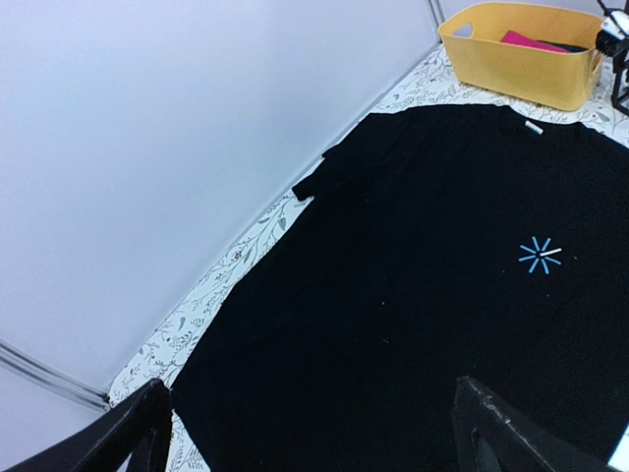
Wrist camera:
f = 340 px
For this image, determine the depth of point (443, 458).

0.246 m.

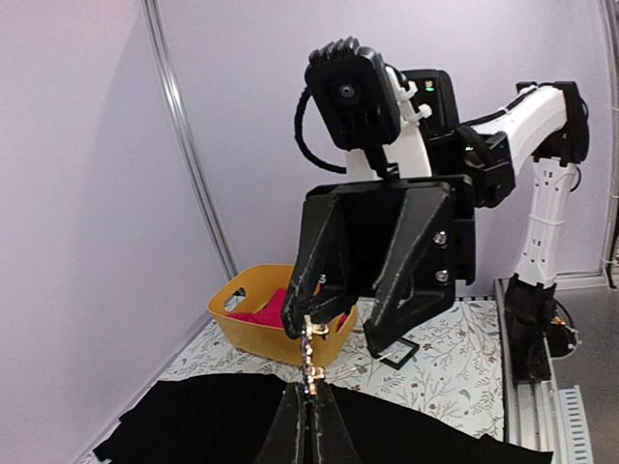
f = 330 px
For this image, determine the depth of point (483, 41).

0.495 m.

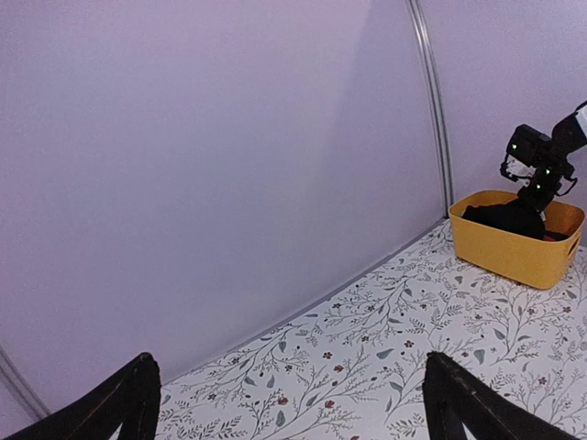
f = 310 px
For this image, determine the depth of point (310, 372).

0.474 m.

